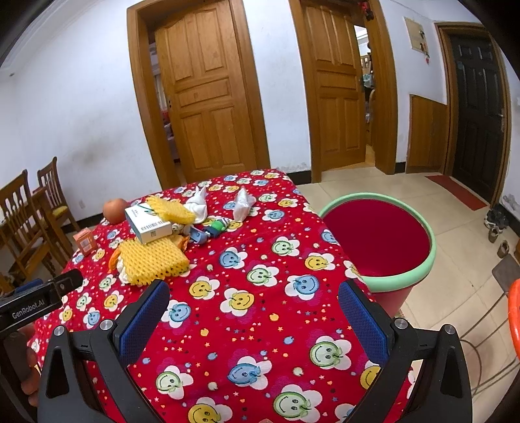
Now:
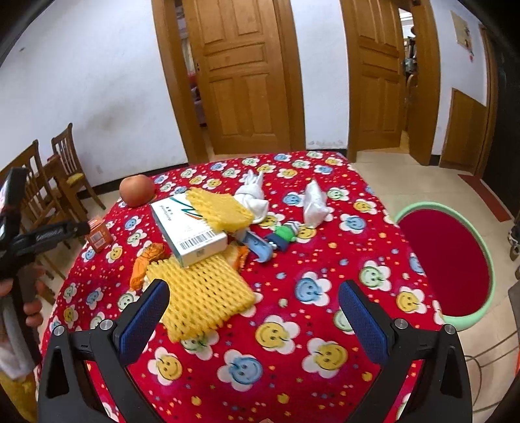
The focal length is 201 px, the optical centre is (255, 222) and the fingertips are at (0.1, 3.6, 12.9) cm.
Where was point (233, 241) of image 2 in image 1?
[181, 234]
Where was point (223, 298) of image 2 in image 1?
[165, 259]
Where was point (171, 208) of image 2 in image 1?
[138, 210]
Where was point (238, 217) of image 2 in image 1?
[181, 213]
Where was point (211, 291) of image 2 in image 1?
[158, 256]
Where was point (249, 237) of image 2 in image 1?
[192, 231]
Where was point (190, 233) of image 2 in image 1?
[148, 222]
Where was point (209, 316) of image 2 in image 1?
[155, 269]
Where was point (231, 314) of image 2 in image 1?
[171, 271]
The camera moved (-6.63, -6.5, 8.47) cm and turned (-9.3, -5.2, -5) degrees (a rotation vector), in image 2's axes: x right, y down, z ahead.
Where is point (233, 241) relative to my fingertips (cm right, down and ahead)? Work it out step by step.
In image 1: (181, 234)
Lens distortion: small
Corrected for the turn = (181, 234) rotated by (9.3, 5.2, 5) degrees = (201, 196)
Shift in y = 196 − 241 = -45 px
Pixels from centre = 196 − 222 = -26 px
Depth = (focal length × move down − pixels from centre × move ahead) / shift = (201 × (-6.5) − (-26) × 8.47) / (-45) = (-1306.5 − (-220.22)) / (-45) = -1086.28 / (-45) = 24.1 cm
Right of the camera = (x − centre x) × depth / focal length = (233 − 255) × 24.1 / 201 = -2.6 cm
Down from the camera = (y − centre y) × depth / focal length = (241 − 222) × 24.1 / 201 = 2.3 cm
Offset = (right, down, depth) − fingertips = (-2.6, 2.3, 24.1) − (0.1, 3.6, 12.9) = (-2.7, -1.3, 11.2) cm
Would the fingertips close on that exact spot? no
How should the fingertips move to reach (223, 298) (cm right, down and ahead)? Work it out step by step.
In image 1: (165, 259)
Lens distortion: small
Corrected for the turn = (165, 259) rotated by (9.3, 5.2, 5) degrees = (186, 218)
Shift in y = 218 − 298 = -80 px
Pixels from centre = 218 − 222 = -4 px
Depth = (focal length × move down − pixels from centre × move ahead) / shift = (201 × (-6.5) − (-4) × 8.47) / (-80) = (-1306.5 − (-33.88)) / (-80) = -1272.62 / (-80) = 15.9 cm
Right of the camera ≈ -2.7 cm
Down from the camera ≈ 6.4 cm
Offset = (right, down, depth) − fingertips = (-2.7, 6.4, 15.9) − (0.1, 3.6, 12.9) = (-2.8, 2.8, 3.0) cm
Would the fingertips close on that exact spot? no
